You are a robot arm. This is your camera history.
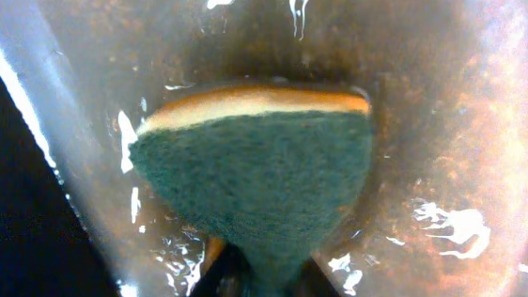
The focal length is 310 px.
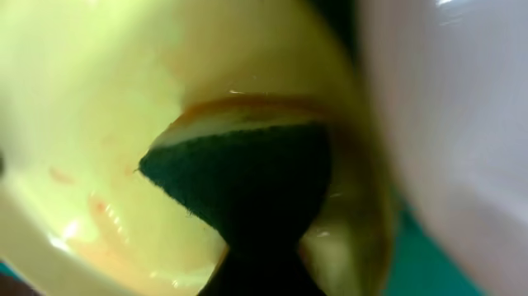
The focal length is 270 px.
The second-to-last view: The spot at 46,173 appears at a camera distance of 9.0 cm.
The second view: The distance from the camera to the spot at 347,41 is 7.3 cm.
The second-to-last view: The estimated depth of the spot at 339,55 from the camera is 8.6 cm.
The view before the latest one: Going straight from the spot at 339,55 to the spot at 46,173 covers 9.3 cm.
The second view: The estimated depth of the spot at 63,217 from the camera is 13.4 cm.
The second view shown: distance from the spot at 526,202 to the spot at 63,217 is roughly 18.5 cm
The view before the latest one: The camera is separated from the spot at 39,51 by 8.2 cm.
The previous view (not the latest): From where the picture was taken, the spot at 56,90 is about 8.5 cm away.
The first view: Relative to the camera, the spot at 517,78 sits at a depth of 8.5 cm.
